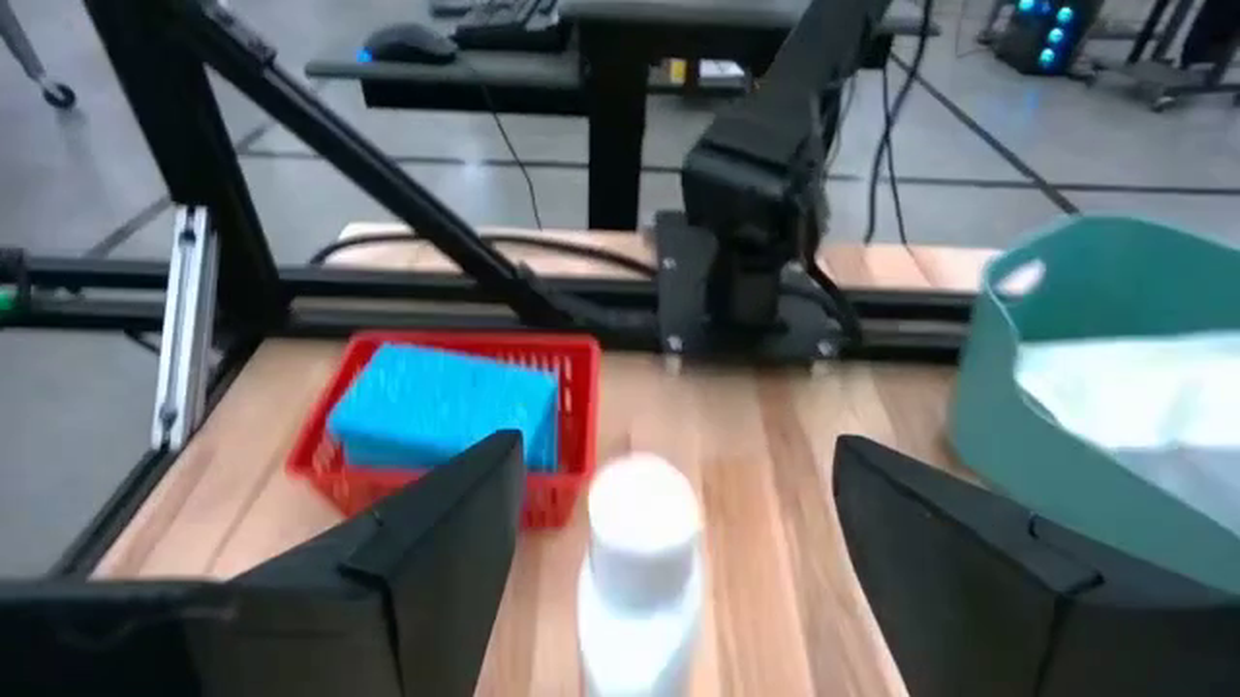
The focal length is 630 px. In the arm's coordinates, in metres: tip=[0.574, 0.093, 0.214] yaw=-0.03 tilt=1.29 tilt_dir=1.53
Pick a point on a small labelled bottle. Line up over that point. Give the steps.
Small labelled bottle: pixel (640, 583)
Spot straight below the gripper: (659, 666)
Error right in the image ≈ -0.005 m
Error up in the image ≈ 0.009 m
Image right, in the arm's axes = (cos(yaw), sin(yaw)) = (cos(-0.03), sin(-0.03)) = (1.000, -0.030)
Image up, in the arm's axes = (-sin(yaw), cos(yaw)) = (0.030, 1.000)
Move = error right × image right + error up × image up = -0.005 × (1.000, -0.030) + 0.009 × (0.030, 1.000) = (-0.005, 0.009) m
New position = tip + move = (0.574, 0.093) + (-0.005, 0.009) = (0.569, 0.102) m
Distance to move = √((-0.005)² + 0.009²) = 0.010 m
Lined up before moving (within 0.02 m)? 0.010 < 0.02, so yes
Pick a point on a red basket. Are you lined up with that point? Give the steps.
Red basket: pixel (355, 486)
Spot straight below the gripper: (659, 666)
Error right in the image ≈ -0.143 m
Error up in the image ≈ 0.140 m
Image right, in the arm's axes = (cos(yaw), sin(yaw)) = (cos(-0.03), sin(-0.03)) = (1.000, -0.030)
Image up, in the arm's axes = (-sin(yaw), cos(yaw)) = (0.030, 1.000)
Move = error right × image right + error up × image up = -0.143 × (1.000, -0.030) + 0.140 × (0.030, 1.000) = (-0.139, 0.144) m
New position = tip + move = (0.574, 0.093) + (-0.139, 0.144) = (0.435, 0.237) m
Distance to move = √((-0.139)² + 0.144²) = 0.200 m
Lined up (within 0.02 m)? 0.200 ≥ 0.02, so no
